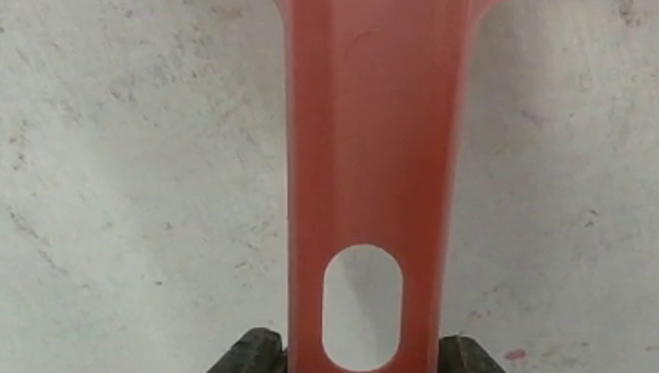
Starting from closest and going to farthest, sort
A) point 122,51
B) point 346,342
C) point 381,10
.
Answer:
point 381,10 < point 122,51 < point 346,342

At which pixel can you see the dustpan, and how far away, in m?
[364, 144], 0.122 m

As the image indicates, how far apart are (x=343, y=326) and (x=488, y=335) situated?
0.038 m

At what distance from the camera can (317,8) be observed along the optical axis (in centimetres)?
11.7

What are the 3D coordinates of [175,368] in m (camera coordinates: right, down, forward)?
(-0.040, 0.048, 0.207)

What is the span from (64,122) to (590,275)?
0.124 m

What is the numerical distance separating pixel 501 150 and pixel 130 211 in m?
0.084

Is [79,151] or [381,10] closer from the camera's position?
[381,10]

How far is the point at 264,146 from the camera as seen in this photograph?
0.171 metres

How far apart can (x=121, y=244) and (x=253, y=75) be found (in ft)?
0.178

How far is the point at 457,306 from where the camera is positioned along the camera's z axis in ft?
0.633

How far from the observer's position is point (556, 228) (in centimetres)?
17.9

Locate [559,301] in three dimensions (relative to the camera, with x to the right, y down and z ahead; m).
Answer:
(0.057, 0.028, 0.191)

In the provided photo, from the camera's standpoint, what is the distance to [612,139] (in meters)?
0.167

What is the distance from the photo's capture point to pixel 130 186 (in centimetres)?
17.7

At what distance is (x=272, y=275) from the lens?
190 mm

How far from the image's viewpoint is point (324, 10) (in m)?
0.117

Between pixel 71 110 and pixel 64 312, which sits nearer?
pixel 71 110
